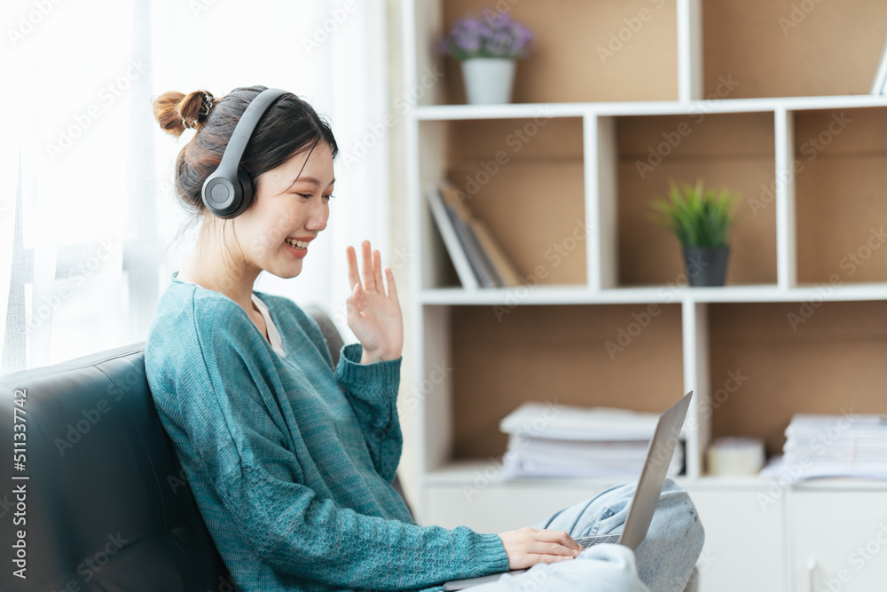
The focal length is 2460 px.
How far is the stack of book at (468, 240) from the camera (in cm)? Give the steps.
Edge pixels: (427, 186), (499, 288)
True size ≈ 21.1 cm
Size in pixels = √((499 - 427)² + (288 - 186)²) = 125 px
Depth = focal length × true size / size in pixels = 2460 × 21.1 / 125 = 415.2 cm
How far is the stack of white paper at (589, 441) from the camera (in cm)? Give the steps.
Edge pixels: (500, 428), (654, 432)
True size ≈ 25.8 cm
Size in pixels = √((654 - 500)² + (432 - 428)²) = 154 px
Depth = focal length × true size / size in pixels = 2460 × 25.8 / 154 = 412.1 cm
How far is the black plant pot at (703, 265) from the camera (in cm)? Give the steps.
Edge pixels: (682, 254), (729, 254)
True size ≈ 7.8 cm
Size in pixels = 729 - 682 = 47 px
Depth = focal length × true size / size in pixels = 2460 × 7.8 / 47 = 408.3 cm
